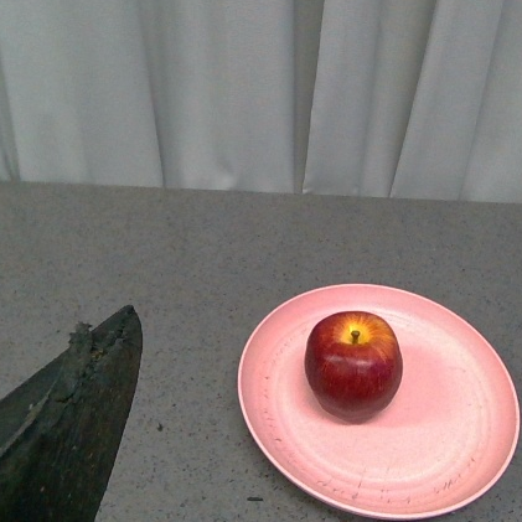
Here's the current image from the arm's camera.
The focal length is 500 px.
Imagine arms parked at each side of the frame. Which arm, right or left, would need to stretch more to reach the apple?
Answer: left
If I pad the canvas so the plate at column 437, row 448 ends up centred, which side needs the extra padding, right or left?
Answer: right
